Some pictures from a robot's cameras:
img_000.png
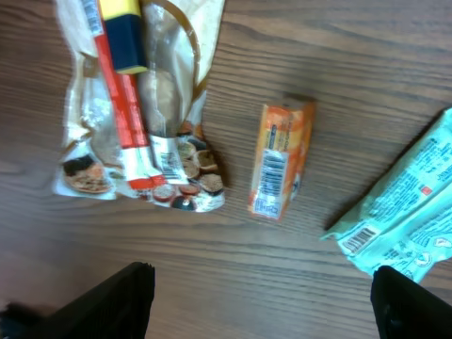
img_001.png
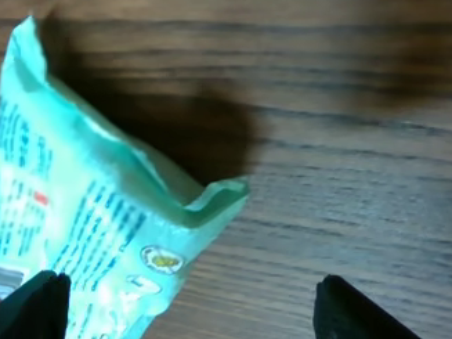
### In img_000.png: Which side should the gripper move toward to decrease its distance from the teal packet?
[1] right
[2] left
1

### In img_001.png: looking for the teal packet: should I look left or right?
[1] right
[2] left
2

